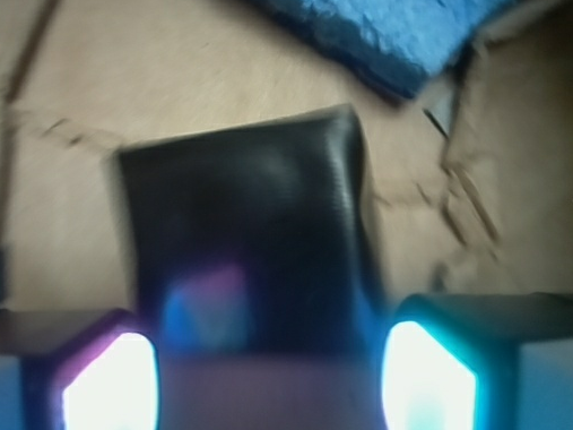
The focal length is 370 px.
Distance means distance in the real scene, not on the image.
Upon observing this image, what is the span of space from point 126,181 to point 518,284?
94 millimetres

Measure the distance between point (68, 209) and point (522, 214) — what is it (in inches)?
4.20

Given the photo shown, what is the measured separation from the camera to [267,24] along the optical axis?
86 mm

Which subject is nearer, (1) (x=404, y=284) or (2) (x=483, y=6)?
(2) (x=483, y=6)

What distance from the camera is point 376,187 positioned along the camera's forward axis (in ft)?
0.29

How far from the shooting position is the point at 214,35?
8.4 cm

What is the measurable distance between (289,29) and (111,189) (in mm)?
55

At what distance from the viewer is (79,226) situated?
0.263 ft

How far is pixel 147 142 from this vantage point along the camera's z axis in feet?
0.27

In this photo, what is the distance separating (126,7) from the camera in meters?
0.08

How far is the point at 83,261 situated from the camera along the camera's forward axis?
8.0 cm

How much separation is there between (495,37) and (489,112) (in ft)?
0.06

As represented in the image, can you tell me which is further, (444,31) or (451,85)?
(451,85)

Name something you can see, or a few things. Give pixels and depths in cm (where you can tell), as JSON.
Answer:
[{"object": "paper floor", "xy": [77, 60], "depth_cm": 8.0}, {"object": "box", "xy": [246, 235]}]

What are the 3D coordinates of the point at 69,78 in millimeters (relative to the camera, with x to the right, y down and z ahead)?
(-50, -31, 79)

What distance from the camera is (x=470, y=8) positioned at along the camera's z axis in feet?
0.23

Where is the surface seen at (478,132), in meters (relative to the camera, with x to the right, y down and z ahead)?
(0.045, -0.019, 0.089)

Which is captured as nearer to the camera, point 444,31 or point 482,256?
point 444,31
